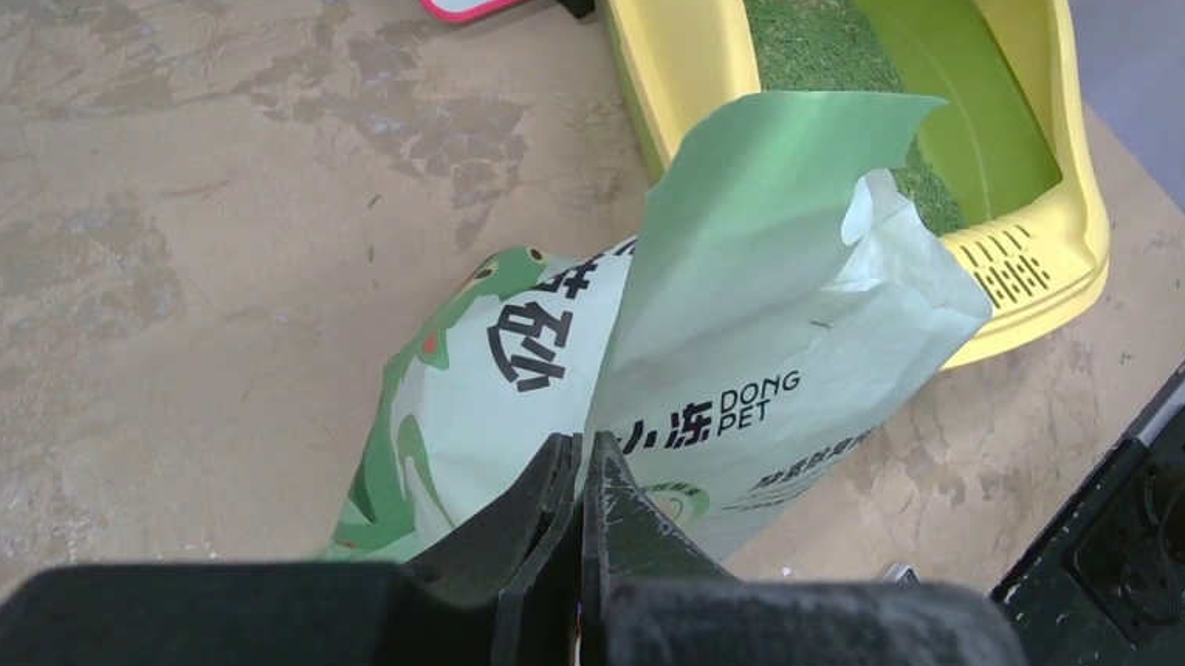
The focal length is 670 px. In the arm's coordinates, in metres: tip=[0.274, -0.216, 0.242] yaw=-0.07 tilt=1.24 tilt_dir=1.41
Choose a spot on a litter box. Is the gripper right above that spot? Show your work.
Litter box: at (1081, 220)
Where the gripper would land: (497, 544)
Gap right in the picture ≈ 0.325 m
Gap up in the picture ≈ 0.182 m
Picture right, in the arm's axes = (cos(yaw), sin(yaw)) = (cos(-0.07), sin(-0.07)) = (0.998, -0.070)
Picture up, in the arm's axes = (-sin(yaw), cos(yaw)) = (0.070, 0.998)
Move = gap right × picture right + gap up × picture up = 0.325 × (0.998, -0.070) + 0.182 × (0.070, 0.998) = (0.337, 0.159) m
Target = tip + move = (0.274, -0.216) + (0.337, 0.159) = (0.611, -0.057) m
Distance to move = √(0.337² + 0.159²) = 0.373 m
Lined up (within 0.02 m)? 0.373 ≥ 0.02, so no
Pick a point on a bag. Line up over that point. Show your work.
Bag: at (759, 315)
Where the gripper would land: (497, 544)
Gap right in the picture ≈ 0.043 m
Gap up in the picture ≈ 0.035 m
Picture right, in the arm's axes = (cos(yaw), sin(yaw)) = (cos(-0.07), sin(-0.07)) = (0.998, -0.070)
Picture up, in the arm's axes = (-sin(yaw), cos(yaw)) = (0.070, 0.998)
Move = gap right × picture right + gap up × picture up = 0.043 × (0.998, -0.070) + 0.035 × (0.070, 0.998) = (0.045, 0.032) m
Target = tip + move = (0.274, -0.216) + (0.045, 0.032) = (0.319, -0.184) m
Distance to move = √(0.045² + 0.032²) = 0.055 m
Already lined up (within 0.02 m)? 0.055 ≥ 0.02, so no
